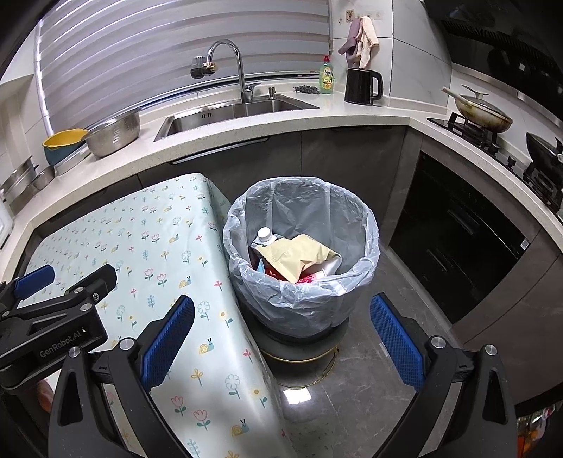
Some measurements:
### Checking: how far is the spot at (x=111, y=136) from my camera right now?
roughly 51.3 centimetres

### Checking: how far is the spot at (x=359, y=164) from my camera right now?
roughly 78.9 centimetres

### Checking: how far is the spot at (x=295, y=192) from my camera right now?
roughly 43.4 centimetres

